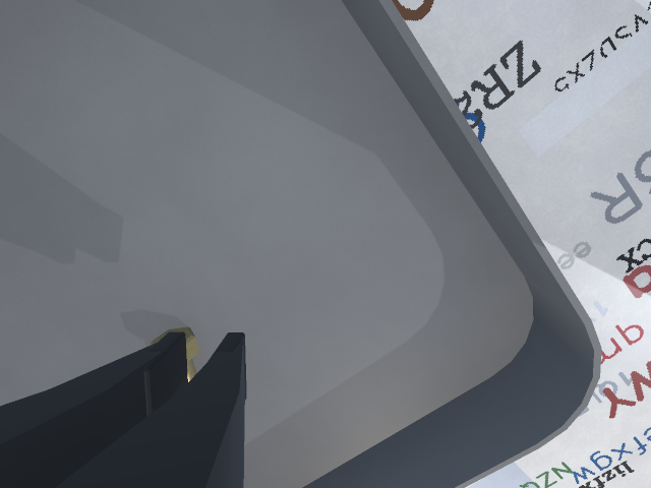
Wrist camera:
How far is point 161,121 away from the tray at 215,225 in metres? ~0.040 m
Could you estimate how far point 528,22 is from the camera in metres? It's roughly 0.127 m from the lens.
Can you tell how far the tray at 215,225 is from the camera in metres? It's roughly 0.142 m from the lens.
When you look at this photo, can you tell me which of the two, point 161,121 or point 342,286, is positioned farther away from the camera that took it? The farther one is point 342,286.
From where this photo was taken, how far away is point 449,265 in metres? Estimated at 0.151 m.
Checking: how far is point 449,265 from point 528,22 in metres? 0.085 m or so.
